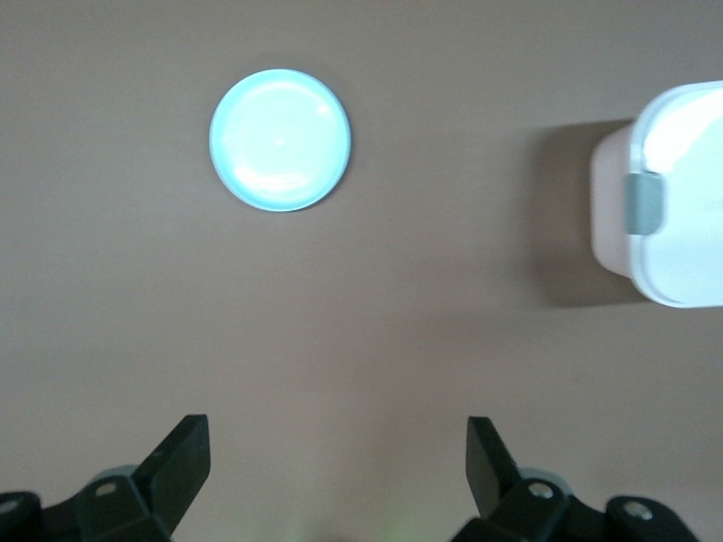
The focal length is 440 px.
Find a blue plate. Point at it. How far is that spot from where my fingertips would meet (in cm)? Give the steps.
Where the fingertips would meet: at (337, 441), depth ≈ 16.4 cm
Blue plate: at (279, 138), depth ≈ 59.8 cm
Forward = object depth - fingertip depth = 59.8 - 16.4 = 43.4 cm
Right of the fingertips ≈ -10.7 cm
Down from the fingertips ≈ -25.1 cm
Total distance = √(forward² + right² + down²) = √(43.4² + (-10.7)² + (-25.1)²) = 51.3 cm
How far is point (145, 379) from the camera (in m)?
0.650
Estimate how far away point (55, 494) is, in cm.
67.4
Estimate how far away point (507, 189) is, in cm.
61.2
